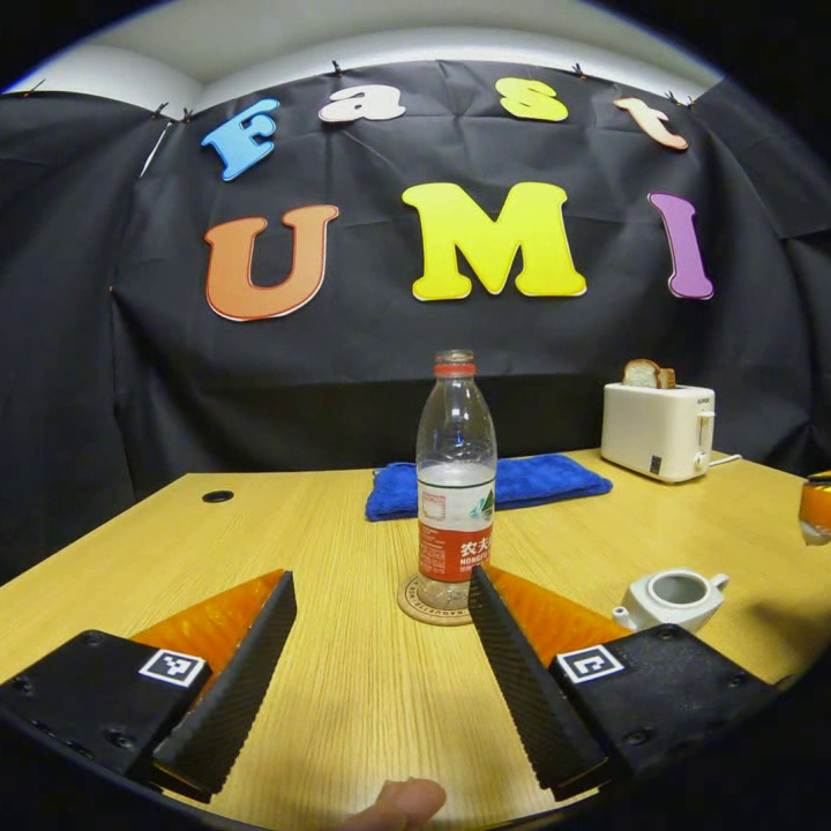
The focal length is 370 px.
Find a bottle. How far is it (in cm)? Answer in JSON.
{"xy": [454, 436], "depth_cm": 24.0}
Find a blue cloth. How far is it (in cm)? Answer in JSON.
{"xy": [541, 480], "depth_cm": 47.2}
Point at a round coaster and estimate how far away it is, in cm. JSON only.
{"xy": [433, 615], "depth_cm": 23.6}
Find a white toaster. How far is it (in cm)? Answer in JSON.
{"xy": [659, 419], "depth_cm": 44.7}
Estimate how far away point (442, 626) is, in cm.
22.5
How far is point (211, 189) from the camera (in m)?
0.63
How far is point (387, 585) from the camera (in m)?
0.29
